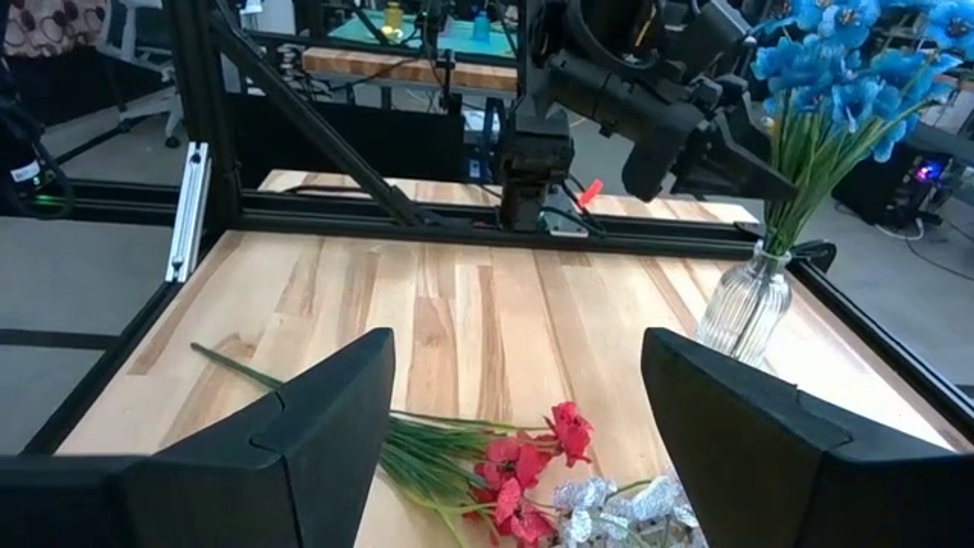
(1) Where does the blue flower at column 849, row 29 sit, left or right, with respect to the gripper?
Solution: right
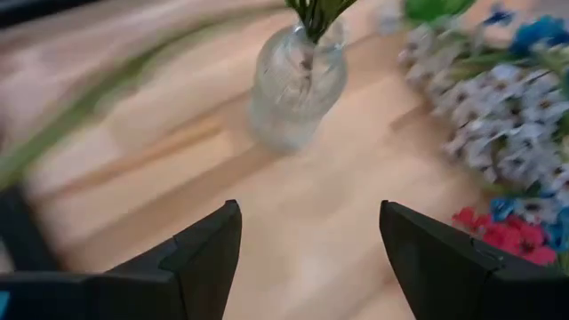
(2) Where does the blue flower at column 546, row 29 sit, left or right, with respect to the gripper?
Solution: right
